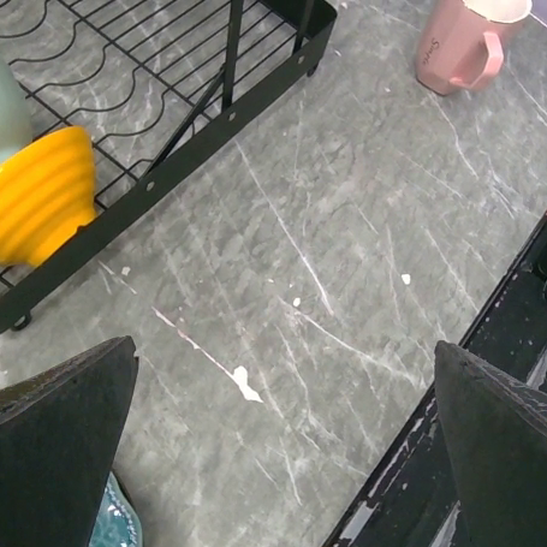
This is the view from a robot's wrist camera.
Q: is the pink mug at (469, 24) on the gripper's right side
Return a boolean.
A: true
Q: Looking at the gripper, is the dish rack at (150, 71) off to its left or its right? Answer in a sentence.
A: With respect to the fingers, the dish rack at (150, 71) is located on the left.
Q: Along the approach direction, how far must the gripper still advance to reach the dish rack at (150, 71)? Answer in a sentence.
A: The along-axis distance from the fingertips to the dish rack at (150, 71) works out to 37.5 centimeters.
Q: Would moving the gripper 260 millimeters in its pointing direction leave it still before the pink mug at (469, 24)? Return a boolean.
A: true
